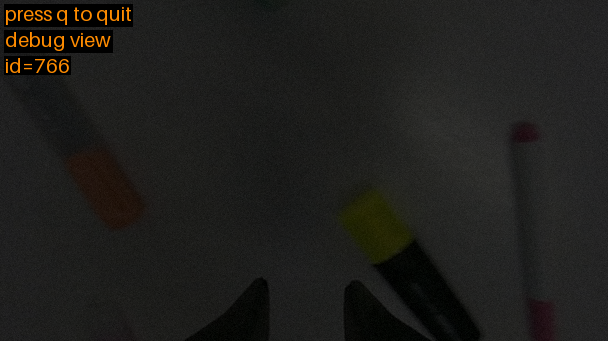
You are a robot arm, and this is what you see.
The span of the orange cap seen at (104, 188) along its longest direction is 5 centimetres.
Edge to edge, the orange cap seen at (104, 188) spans 2 centimetres.
